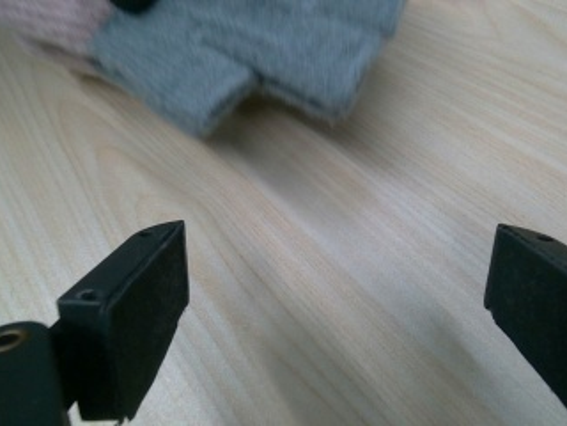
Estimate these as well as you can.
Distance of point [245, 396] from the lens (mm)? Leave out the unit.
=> 116
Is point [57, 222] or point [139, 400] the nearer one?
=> point [139, 400]
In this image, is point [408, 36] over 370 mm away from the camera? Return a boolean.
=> false
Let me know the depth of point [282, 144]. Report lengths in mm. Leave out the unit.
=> 160
